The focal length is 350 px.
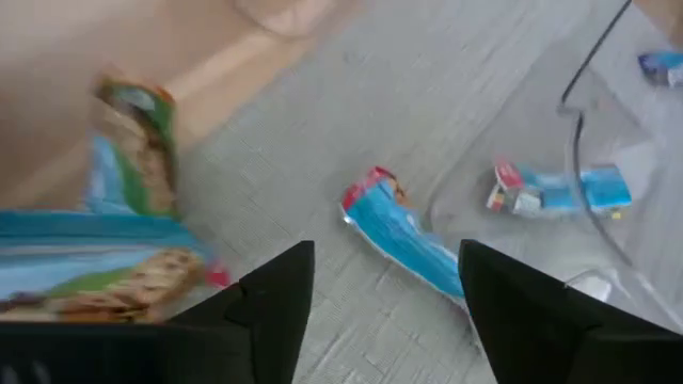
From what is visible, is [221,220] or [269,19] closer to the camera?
[221,220]

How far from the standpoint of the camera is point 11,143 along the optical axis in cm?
15.0

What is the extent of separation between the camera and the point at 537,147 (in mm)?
263

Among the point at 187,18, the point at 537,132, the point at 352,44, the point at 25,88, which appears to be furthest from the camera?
the point at 537,132

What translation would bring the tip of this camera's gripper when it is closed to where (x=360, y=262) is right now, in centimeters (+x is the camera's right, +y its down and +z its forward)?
(-0.1, 1.8, 8.4)

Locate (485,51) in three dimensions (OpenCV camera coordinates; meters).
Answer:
(0.109, -0.112, 0.266)

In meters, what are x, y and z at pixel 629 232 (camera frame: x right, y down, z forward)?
(0.230, 0.029, 0.276)

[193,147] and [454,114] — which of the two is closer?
[193,147]

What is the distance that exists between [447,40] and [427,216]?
5.38 inches

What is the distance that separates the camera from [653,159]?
307 mm

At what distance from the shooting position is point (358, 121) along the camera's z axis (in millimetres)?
214

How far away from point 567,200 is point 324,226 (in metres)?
0.163

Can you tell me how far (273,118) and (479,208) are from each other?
0.145 meters

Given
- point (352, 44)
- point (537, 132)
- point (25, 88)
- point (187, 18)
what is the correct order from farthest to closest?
1. point (537, 132)
2. point (352, 44)
3. point (187, 18)
4. point (25, 88)

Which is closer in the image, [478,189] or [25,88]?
[25,88]

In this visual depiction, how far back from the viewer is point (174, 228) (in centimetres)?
14.6

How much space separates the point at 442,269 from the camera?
0.582 feet

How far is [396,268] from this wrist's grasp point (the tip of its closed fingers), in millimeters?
96

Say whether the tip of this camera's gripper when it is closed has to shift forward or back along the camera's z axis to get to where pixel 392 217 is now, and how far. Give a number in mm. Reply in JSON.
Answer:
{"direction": "forward", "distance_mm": 67}

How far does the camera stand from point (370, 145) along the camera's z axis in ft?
0.700

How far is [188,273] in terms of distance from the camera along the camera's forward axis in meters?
0.129

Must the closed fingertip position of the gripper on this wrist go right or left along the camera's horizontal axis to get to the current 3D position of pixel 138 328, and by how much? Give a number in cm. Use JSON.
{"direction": "left", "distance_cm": 3.4}

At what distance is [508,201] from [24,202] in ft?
0.827

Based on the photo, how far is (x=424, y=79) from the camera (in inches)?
9.44

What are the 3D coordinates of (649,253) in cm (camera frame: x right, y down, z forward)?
(24.8, 4.7, 27.8)

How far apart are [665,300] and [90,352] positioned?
37.6cm

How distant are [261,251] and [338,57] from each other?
13.1cm
